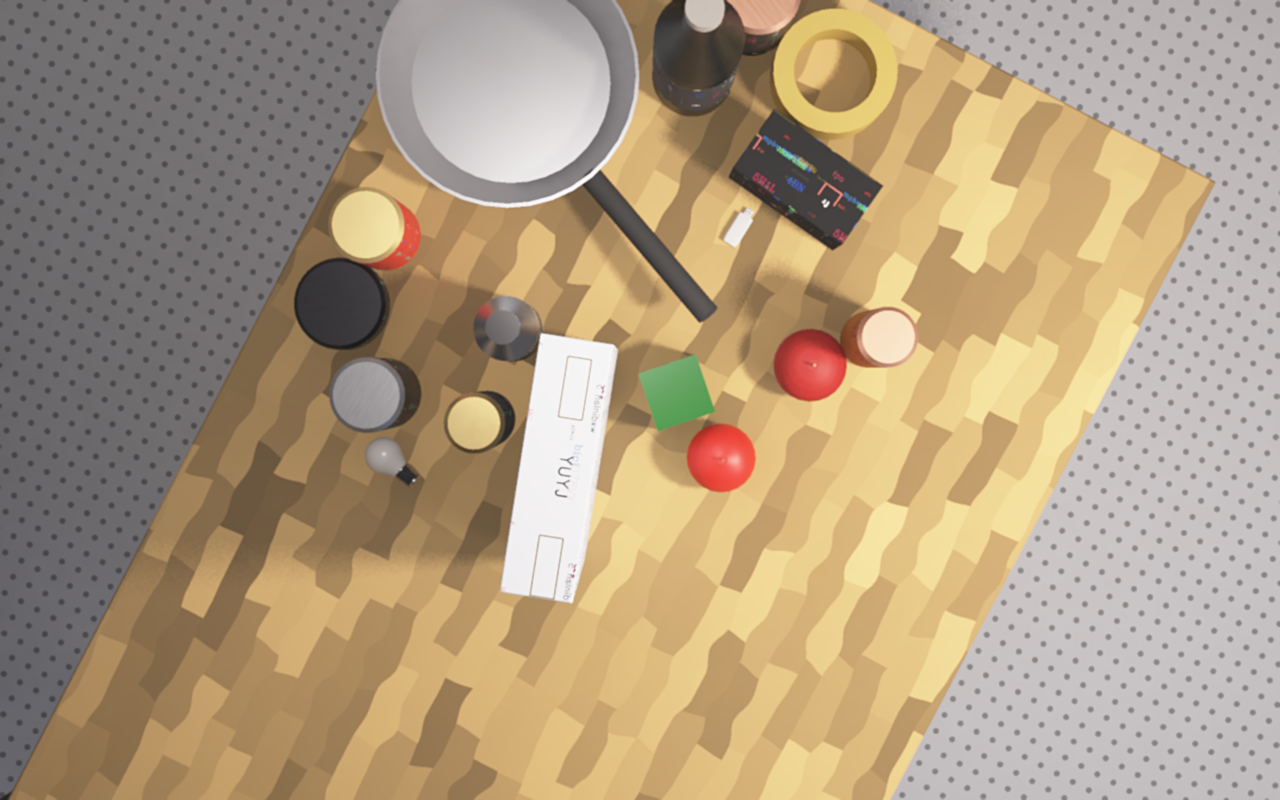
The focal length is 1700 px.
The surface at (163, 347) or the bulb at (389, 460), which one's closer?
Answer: The bulb at (389, 460)
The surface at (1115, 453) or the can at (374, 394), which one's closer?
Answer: The can at (374, 394)
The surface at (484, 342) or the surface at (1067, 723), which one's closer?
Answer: The surface at (484, 342)
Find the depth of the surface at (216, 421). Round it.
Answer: 1.6 metres
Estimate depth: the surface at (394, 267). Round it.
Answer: 1.6 metres
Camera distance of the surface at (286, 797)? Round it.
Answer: 1.6 metres
